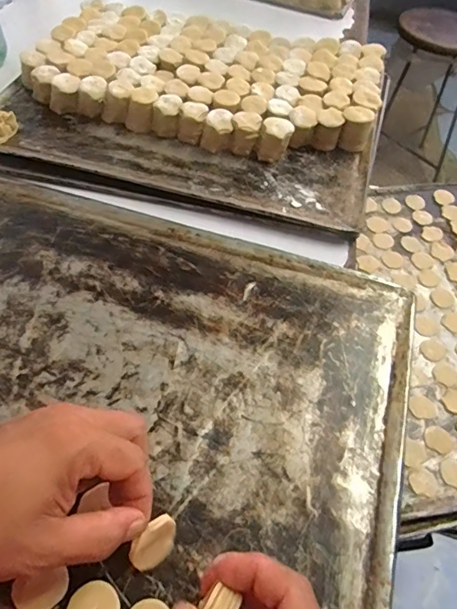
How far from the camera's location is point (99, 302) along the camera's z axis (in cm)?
41.6

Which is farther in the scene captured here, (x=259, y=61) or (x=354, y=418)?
(x=259, y=61)

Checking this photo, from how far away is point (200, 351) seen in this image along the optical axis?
0.391 m

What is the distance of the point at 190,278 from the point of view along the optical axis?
432 millimetres

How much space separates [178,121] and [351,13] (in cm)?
47.7

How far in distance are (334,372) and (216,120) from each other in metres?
0.300

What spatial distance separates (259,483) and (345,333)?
142 millimetres

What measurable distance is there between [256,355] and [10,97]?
45.1 cm

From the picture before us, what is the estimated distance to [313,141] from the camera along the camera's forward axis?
0.527m

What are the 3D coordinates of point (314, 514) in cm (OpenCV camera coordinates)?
(5.8, 13.9, 32.3)

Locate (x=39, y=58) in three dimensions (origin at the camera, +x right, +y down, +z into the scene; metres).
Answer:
(-0.236, -0.307, 0.546)

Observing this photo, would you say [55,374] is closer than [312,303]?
Yes

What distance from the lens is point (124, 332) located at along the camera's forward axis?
39.6 centimetres

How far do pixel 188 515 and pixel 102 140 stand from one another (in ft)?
1.329

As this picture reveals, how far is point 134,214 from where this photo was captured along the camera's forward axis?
1.547 feet

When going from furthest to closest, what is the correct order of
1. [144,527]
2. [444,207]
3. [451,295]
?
1. [444,207]
2. [451,295]
3. [144,527]

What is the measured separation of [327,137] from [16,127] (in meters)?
0.364

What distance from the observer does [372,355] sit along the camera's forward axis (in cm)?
38.9

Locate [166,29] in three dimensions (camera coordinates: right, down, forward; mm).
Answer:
(-86, -383, 605)

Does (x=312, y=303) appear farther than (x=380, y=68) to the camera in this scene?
No

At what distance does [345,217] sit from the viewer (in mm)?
464

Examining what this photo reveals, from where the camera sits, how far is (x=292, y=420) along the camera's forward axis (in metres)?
0.359

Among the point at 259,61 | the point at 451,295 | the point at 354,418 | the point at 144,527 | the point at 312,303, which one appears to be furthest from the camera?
the point at 451,295
